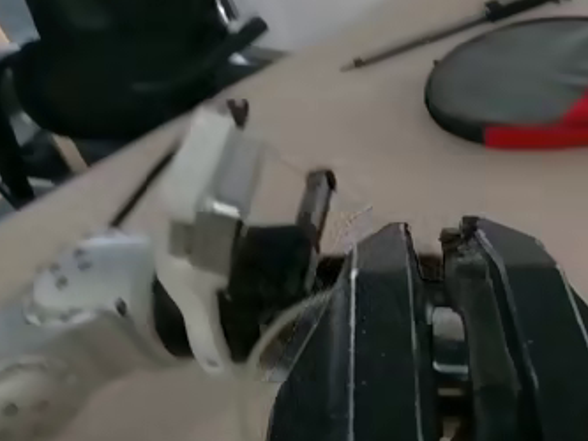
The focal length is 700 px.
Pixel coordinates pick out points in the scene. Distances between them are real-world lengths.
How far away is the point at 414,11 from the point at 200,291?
23.19 inches

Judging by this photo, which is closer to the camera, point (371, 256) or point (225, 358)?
point (371, 256)

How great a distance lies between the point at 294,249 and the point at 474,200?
0.745 feet

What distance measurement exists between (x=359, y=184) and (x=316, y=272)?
0.248 m

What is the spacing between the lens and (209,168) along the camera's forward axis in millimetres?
264

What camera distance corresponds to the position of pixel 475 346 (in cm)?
6.7

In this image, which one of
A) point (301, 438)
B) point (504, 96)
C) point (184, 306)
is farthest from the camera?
point (504, 96)

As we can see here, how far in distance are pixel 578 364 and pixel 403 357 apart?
16 mm

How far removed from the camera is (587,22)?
576 mm

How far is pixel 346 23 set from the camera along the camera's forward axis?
808mm

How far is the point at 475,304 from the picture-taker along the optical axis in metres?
0.071

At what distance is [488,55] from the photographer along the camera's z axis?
1.943ft

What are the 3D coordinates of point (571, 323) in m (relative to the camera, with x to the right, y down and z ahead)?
(0.027, 0.010, 0.066)

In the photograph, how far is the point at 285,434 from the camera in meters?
0.063

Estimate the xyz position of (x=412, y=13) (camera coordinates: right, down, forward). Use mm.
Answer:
(133, -234, 766)

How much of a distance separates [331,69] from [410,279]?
2.191 ft

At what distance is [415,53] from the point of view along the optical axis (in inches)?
27.05

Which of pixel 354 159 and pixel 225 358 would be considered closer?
pixel 225 358

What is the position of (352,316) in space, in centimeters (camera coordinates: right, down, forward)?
(0.6, 0.9, 6.9)

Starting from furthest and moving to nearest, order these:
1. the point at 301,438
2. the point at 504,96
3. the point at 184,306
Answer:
the point at 504,96
the point at 184,306
the point at 301,438

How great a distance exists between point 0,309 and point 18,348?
23 millimetres

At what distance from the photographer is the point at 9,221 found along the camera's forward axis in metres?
0.695

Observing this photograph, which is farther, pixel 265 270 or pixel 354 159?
pixel 354 159
